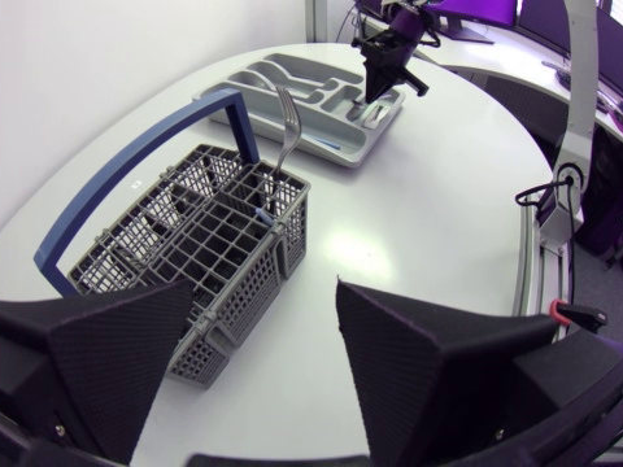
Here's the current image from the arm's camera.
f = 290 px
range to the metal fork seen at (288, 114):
0.26 m
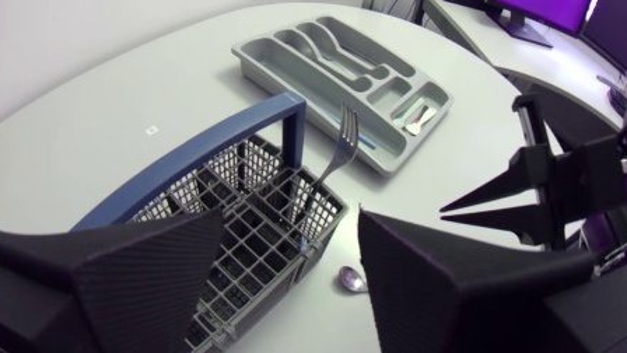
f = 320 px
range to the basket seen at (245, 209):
0.27 m
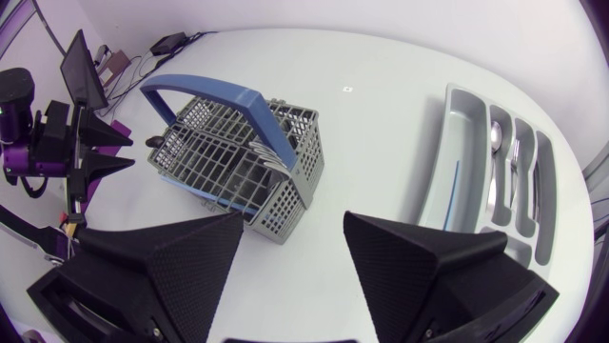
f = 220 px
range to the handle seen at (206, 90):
0.15 m
